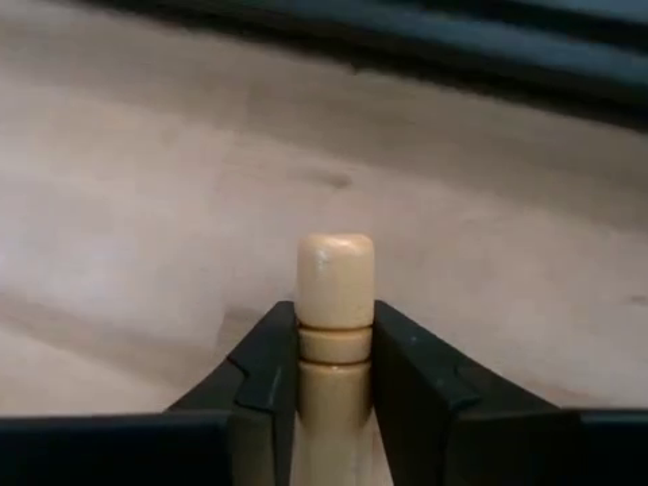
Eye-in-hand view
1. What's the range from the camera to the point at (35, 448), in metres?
0.034 metres
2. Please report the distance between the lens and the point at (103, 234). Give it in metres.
0.116 metres
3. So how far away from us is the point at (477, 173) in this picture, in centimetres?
11.1 centimetres
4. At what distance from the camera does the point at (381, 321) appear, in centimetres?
9.3 centimetres
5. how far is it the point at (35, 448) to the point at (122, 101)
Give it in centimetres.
10.6 centimetres
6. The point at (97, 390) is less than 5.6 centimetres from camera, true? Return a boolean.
false
